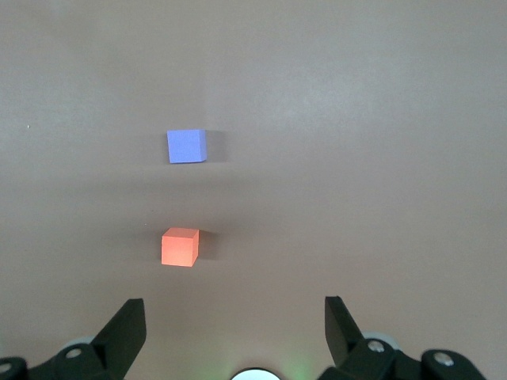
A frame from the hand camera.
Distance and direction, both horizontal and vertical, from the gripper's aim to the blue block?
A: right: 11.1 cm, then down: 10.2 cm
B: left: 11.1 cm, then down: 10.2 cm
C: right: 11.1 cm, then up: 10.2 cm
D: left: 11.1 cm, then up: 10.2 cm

D

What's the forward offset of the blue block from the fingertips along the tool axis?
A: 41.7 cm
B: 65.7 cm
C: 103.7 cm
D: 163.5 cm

A

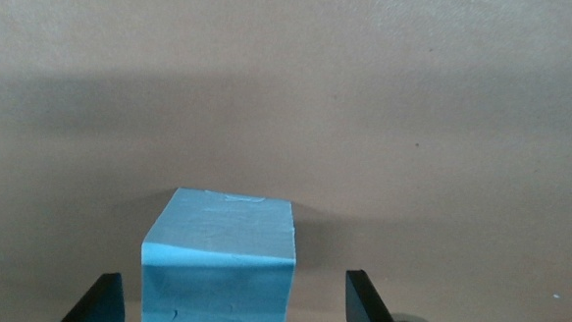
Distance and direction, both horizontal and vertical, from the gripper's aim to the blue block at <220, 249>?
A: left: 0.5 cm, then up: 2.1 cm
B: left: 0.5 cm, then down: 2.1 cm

A

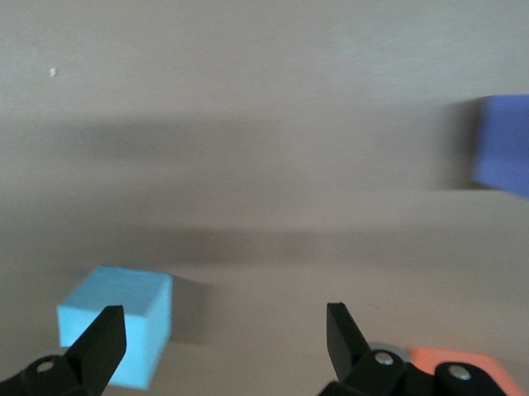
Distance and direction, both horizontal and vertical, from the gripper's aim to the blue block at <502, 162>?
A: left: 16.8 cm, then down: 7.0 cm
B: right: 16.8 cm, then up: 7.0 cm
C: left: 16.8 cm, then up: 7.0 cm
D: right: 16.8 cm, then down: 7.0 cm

B

